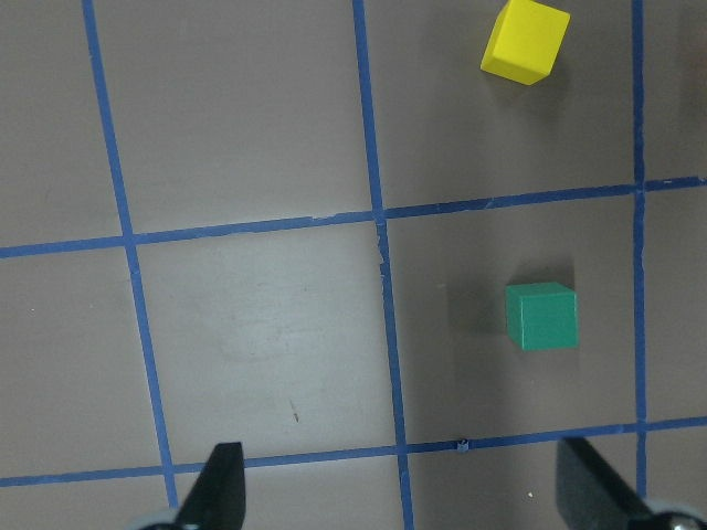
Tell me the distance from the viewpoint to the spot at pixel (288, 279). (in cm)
Around 49.3cm.
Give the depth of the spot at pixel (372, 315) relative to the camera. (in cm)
Around 49.8cm.
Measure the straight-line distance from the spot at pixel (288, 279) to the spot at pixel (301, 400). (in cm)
Around 12.3cm.
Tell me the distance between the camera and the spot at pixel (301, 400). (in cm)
Around 51.3cm.
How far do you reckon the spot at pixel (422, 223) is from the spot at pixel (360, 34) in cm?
Around 17.8cm.
